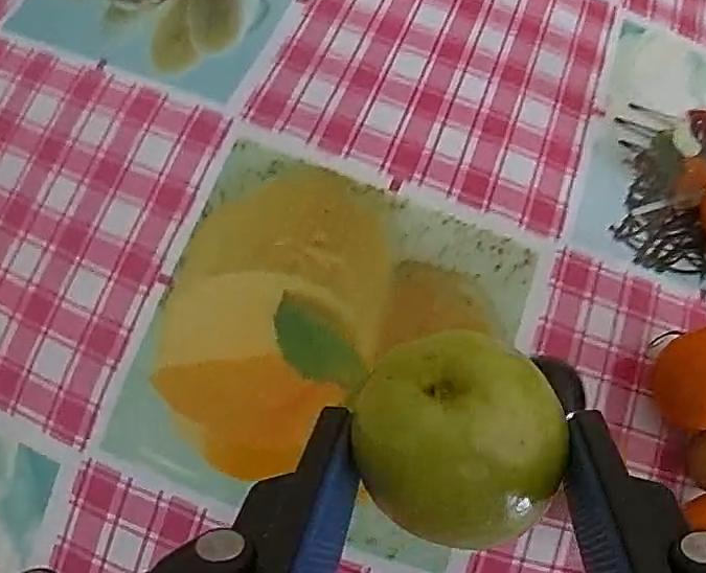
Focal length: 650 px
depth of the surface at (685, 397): 179 mm.
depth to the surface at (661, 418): 201 mm.
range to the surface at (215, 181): 213 mm.
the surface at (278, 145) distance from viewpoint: 218 mm.
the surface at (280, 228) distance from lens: 210 mm.
